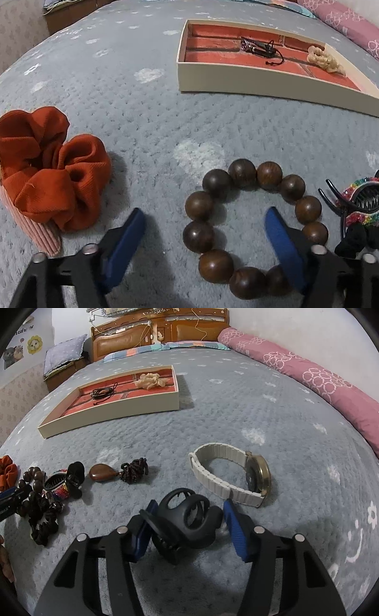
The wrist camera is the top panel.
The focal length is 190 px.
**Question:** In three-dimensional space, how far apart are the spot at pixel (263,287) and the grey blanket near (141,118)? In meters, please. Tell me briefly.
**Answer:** ~0.166 m

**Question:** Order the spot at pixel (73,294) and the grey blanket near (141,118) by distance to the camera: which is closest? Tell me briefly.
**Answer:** The spot at pixel (73,294) is closer to the camera.

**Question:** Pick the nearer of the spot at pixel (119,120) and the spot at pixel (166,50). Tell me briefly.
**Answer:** The spot at pixel (119,120) is nearer the lens.

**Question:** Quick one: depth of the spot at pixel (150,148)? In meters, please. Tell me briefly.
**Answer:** The depth is 0.155 m.

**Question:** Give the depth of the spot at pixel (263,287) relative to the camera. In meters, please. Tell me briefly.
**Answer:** 0.076 m or so.

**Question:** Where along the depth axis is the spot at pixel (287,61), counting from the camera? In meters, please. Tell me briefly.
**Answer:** The depth is 0.274 m.

